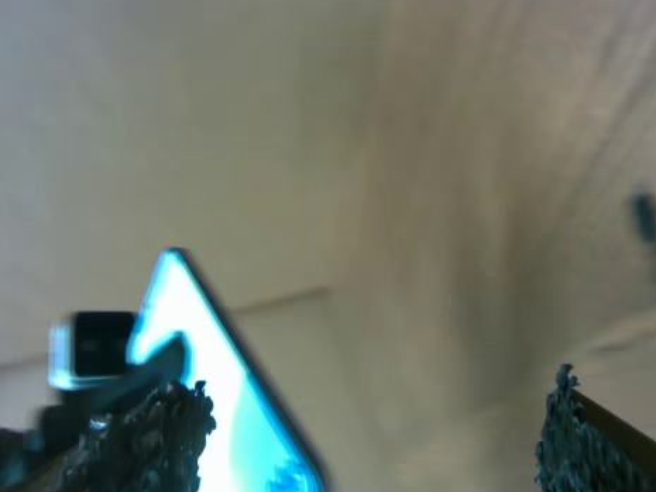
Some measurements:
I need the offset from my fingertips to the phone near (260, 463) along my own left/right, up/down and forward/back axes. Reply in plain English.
Getting the fingertips onto the phone near (260, 463) requires moving 41 millimeters to the left, 62 millimeters down and 38 millimeters forward.

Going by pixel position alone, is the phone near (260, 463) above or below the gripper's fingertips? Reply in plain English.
In the photo, the phone near (260, 463) is below the gripper's fingertips.

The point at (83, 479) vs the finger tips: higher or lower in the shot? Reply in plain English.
In the shot, the point at (83, 479) appears lower than the finger tips.

